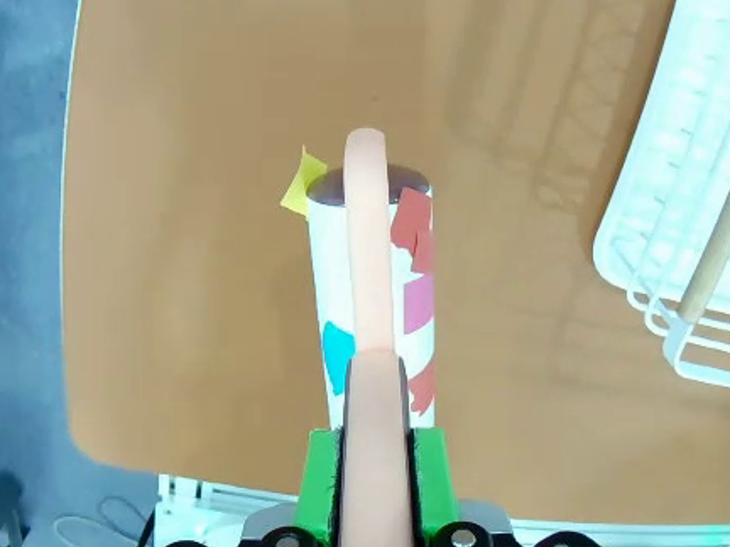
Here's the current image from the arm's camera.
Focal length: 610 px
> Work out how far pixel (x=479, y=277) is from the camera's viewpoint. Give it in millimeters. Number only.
428
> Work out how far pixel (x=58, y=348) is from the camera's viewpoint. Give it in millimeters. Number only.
1374
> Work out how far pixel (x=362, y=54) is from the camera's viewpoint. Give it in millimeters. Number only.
360
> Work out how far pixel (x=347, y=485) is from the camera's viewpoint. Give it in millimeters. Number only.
121
